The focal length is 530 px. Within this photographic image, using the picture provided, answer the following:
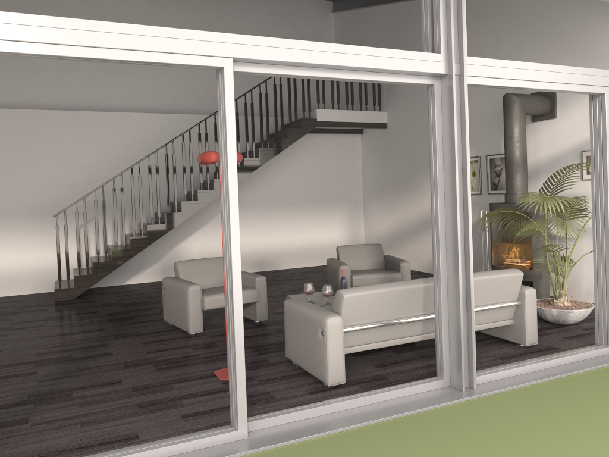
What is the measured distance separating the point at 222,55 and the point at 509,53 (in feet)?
18.5

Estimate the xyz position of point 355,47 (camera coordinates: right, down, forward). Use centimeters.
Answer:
(32, -102, 334)

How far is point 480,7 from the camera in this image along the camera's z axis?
783 centimetres

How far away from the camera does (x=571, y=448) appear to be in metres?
2.84

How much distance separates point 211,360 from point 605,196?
11.9ft

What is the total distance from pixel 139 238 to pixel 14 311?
6.55 ft

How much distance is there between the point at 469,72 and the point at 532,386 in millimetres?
2272

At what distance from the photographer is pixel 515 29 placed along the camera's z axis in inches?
285

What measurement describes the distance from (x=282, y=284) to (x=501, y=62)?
561 centimetres

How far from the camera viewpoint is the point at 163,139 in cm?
946

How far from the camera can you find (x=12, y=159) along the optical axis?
8482 mm

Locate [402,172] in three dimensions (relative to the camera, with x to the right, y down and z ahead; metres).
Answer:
(1.82, -0.66, 9.82)

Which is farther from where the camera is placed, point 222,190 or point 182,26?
point 182,26

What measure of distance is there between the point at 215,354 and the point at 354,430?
78.5 inches

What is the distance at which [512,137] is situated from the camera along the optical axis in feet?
21.5

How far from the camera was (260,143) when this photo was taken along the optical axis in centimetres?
988

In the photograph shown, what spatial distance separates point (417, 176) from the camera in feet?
30.9

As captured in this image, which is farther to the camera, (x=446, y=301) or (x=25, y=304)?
(x=25, y=304)

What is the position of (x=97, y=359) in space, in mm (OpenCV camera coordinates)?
(-1890, 1381, 4821)

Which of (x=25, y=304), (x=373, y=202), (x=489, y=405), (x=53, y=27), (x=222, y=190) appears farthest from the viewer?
(x=373, y=202)

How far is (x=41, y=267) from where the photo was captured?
28.4 feet

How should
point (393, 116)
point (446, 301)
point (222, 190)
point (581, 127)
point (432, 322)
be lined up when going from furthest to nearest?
point (393, 116) > point (581, 127) > point (432, 322) > point (446, 301) > point (222, 190)

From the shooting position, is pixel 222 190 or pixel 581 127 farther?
pixel 581 127
